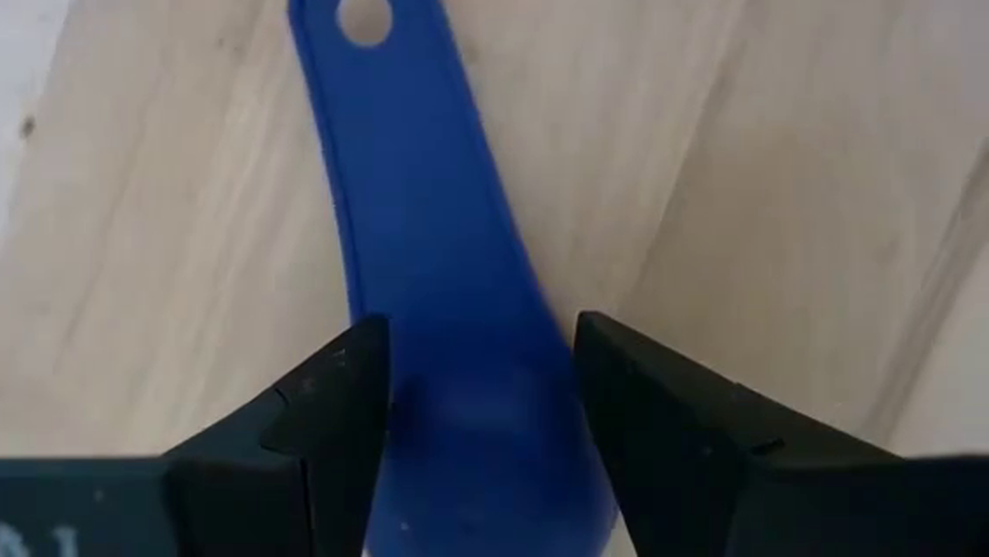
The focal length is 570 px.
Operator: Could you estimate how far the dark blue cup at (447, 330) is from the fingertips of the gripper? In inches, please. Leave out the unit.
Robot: 0.3
